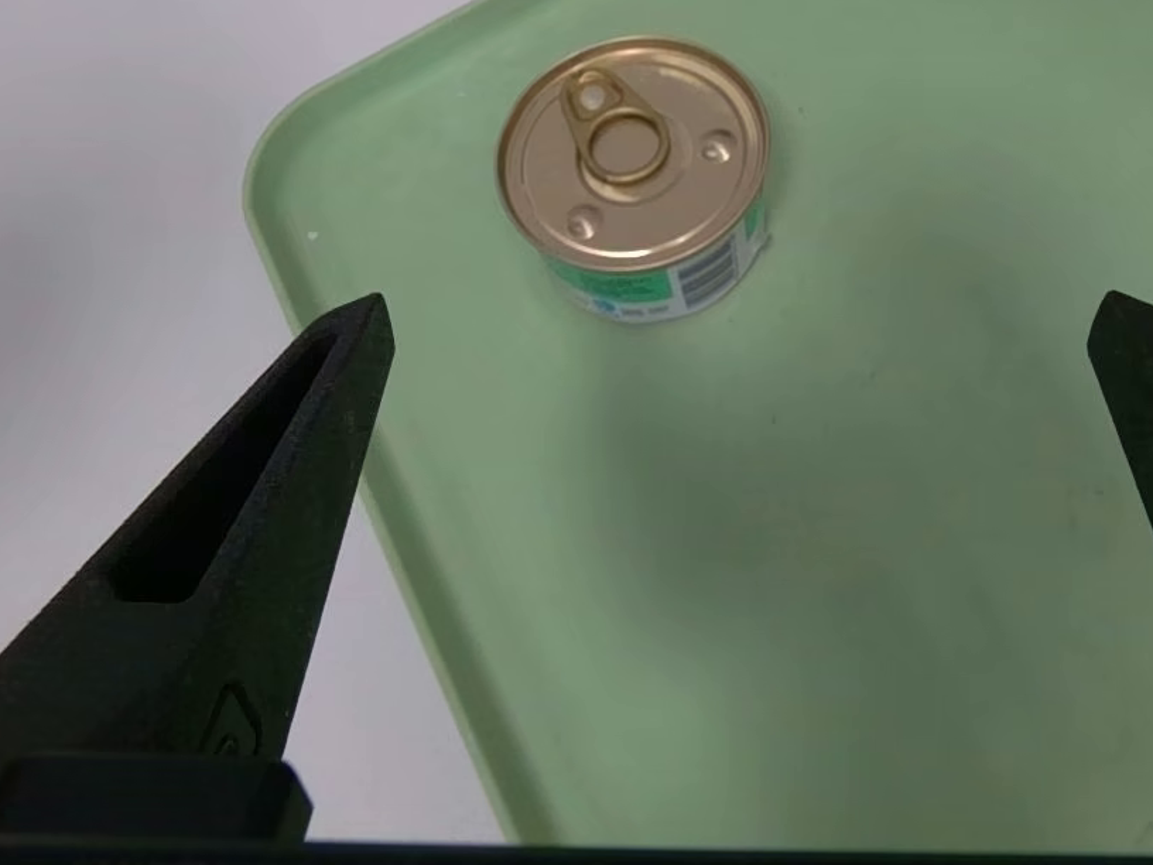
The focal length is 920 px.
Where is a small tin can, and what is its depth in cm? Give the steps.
Pixel: (635, 139)
Endpoints: (633, 38), (633, 321)
Size in pixels = 321 - 38 = 283 px
True size ≈ 7.2 cm
Distance from the camera = focal length × true size / size in pixels = 920 × 7.2 / 283 = 23.4 cm
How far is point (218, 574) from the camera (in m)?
0.074
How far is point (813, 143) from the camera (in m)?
0.254
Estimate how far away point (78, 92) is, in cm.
30.8
